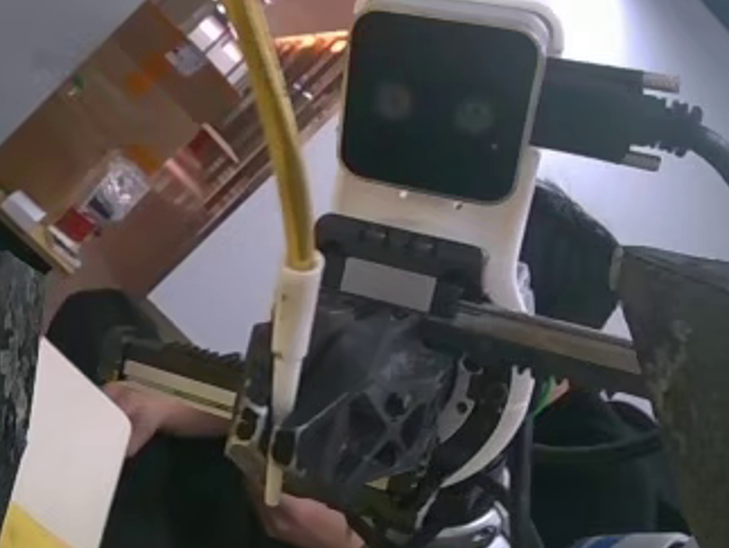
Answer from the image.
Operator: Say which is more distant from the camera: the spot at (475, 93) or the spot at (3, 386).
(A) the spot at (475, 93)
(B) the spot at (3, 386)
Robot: (A) the spot at (475, 93)
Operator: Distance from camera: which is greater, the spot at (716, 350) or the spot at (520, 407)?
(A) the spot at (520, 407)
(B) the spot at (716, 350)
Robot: (A) the spot at (520, 407)
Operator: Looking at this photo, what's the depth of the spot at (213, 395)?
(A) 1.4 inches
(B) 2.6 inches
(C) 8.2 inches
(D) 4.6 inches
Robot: (C) 8.2 inches
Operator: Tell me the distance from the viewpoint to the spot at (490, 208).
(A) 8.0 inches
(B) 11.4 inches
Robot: (A) 8.0 inches
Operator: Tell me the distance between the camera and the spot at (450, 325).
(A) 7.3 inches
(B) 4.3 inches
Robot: (A) 7.3 inches
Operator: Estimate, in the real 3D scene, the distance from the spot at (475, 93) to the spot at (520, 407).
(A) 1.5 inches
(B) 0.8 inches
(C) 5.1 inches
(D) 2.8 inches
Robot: (D) 2.8 inches
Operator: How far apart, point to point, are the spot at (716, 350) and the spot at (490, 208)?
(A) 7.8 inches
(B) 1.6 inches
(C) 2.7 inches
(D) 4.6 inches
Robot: (D) 4.6 inches
